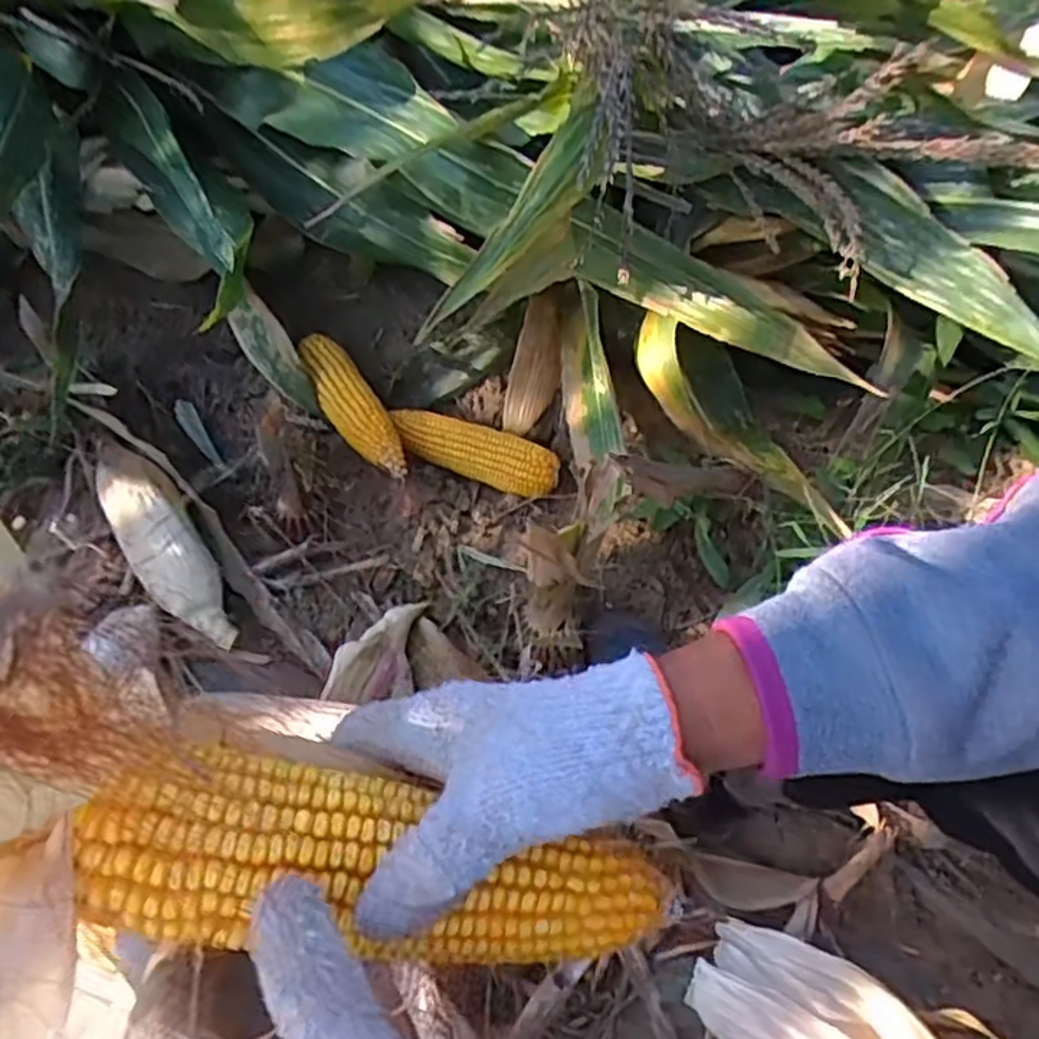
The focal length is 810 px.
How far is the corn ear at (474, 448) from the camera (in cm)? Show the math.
Opposite edges: (389, 415), (557, 480)
Real size: about 19.9 cm
Size in the image = sqrt((557 - 389)^2 + (480 - 415)^2) = 180 px
Depth = focal length * real size / size in the image = 810 * 19.9 / 180 = 89.5 cm
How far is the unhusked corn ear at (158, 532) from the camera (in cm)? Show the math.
Opposite edges: (110, 439), (220, 648)
Real size: about 23.6 cm
Size in the image = sqrt((220 - 110)^2 + (648 - 439)^2) = 236 px
Depth = focal length * real size / size in the image = 810 * 23.6 / 236 = 81.0 cm
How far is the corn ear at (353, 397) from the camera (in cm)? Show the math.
Opposite edges: (304, 338), (403, 478)
Real size: about 18.9 cm
Size in the image = sqrt((403 - 304)^2 + (478 - 338)^2) = 171 px
Depth = focal length * real size / size in the image = 810 * 18.9 / 171 = 89.5 cm
